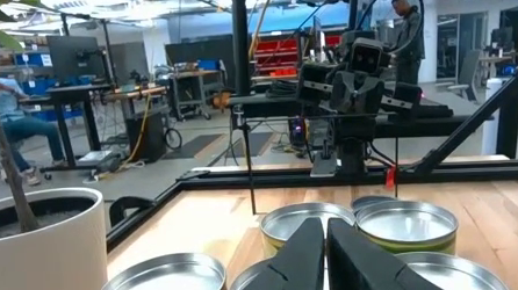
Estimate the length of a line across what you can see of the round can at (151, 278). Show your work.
Physical size ≈ 6.3 cm
Opposite edges: (112, 278), (224, 278)
Size in the image = 224 - 112 = 112 px
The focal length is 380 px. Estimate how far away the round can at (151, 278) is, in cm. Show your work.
Depth = focal length * physical size / size in the image = 380 * 6.3 / 112 = 21.4 cm
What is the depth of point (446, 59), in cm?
534.8
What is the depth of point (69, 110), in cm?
488.5
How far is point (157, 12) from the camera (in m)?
5.410
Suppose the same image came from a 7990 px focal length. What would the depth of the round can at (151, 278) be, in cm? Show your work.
Depth = focal length * physical size / size in the image = 7990 * 6.3 / 112 = 449.4 cm
